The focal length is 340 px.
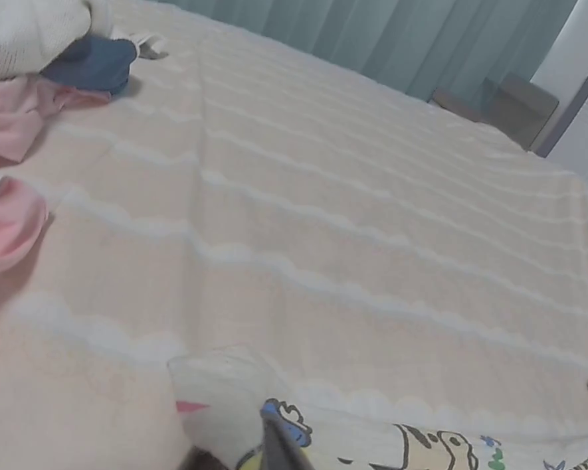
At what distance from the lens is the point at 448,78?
1347 mm

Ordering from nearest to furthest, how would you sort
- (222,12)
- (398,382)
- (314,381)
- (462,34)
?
(314,381) → (398,382) → (222,12) → (462,34)

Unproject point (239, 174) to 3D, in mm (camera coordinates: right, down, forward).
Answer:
(-44, -49, 276)

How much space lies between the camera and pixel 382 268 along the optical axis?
10.25 inches

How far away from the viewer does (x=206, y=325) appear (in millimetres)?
161

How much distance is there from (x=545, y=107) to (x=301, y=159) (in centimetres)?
132.5

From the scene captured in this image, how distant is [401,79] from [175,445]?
1.45 m

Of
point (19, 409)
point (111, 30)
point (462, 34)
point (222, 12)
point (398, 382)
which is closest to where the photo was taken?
point (19, 409)

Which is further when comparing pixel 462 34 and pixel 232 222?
pixel 462 34

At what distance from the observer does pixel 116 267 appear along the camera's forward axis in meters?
0.16

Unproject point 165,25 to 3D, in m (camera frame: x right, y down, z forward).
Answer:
(-0.246, -0.423, 0.591)

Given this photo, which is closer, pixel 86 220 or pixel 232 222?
pixel 86 220

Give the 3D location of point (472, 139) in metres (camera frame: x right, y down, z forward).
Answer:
(0.449, -0.233, 0.805)

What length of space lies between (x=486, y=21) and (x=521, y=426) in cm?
151.3

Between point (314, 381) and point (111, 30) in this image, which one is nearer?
point (314, 381)

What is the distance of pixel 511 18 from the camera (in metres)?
1.16

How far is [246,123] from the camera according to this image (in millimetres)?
361

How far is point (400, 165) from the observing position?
462mm

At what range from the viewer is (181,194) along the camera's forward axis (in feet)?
0.74

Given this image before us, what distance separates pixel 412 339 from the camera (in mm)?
216

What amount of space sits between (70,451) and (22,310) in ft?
0.22

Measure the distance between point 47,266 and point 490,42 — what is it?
1.66m

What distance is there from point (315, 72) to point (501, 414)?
2.397 feet
